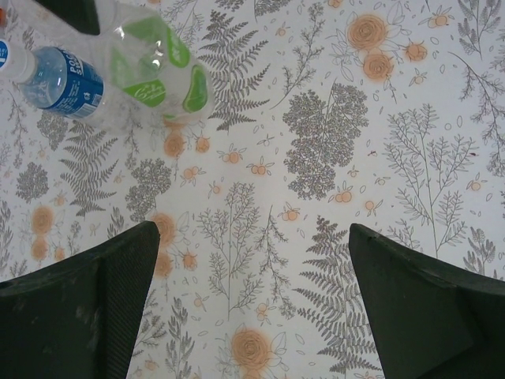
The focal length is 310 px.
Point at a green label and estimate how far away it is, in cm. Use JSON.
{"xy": [197, 96], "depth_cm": 30.4}
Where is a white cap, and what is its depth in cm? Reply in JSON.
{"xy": [18, 62], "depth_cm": 26.4}
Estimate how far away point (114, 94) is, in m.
0.36
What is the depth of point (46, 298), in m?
0.07
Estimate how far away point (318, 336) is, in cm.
31.8
